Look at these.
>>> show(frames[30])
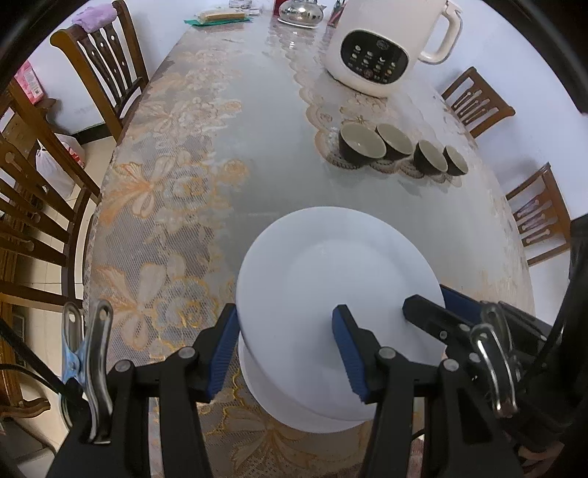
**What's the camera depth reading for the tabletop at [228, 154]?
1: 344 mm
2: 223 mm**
2

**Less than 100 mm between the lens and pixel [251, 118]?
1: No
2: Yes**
1

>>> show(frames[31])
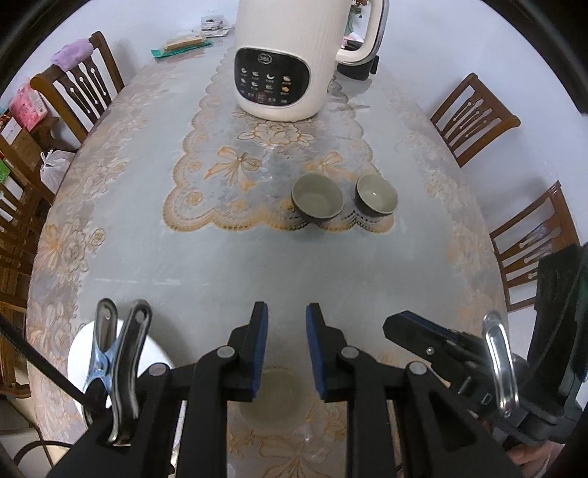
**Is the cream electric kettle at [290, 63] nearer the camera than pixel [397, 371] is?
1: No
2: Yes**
1

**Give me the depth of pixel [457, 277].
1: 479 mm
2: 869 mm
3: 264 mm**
3

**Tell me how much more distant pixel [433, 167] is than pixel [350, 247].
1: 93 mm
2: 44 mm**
1

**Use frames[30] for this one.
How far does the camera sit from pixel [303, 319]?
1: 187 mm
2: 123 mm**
2

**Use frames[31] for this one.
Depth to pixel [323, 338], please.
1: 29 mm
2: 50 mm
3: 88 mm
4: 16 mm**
3

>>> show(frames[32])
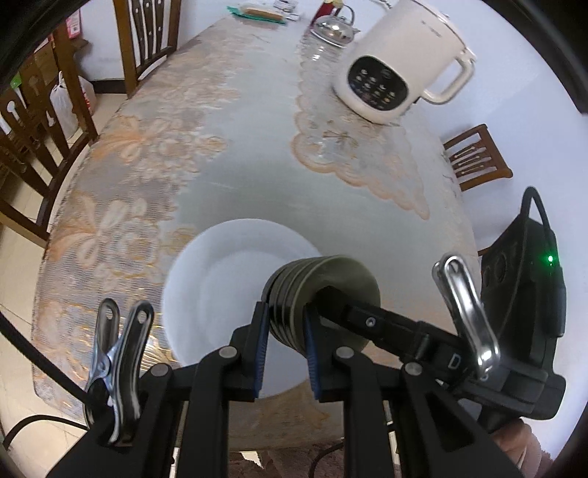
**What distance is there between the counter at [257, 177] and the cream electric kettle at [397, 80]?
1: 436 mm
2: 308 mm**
2

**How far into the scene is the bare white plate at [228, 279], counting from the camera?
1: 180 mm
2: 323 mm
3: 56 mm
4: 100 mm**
1

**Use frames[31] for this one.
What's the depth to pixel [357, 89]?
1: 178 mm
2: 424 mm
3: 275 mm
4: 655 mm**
2

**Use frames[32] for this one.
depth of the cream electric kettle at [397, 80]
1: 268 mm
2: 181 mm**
1

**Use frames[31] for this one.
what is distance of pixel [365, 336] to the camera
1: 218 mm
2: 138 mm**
1

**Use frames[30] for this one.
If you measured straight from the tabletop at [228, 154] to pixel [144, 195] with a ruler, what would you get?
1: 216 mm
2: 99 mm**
2

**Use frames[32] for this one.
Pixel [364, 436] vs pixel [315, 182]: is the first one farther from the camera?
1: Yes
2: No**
2

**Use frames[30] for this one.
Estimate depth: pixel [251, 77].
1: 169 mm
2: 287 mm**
2

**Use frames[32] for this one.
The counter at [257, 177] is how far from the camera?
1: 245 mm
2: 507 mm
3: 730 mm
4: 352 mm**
1

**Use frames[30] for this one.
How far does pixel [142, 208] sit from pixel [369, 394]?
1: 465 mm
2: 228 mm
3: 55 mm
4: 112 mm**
2

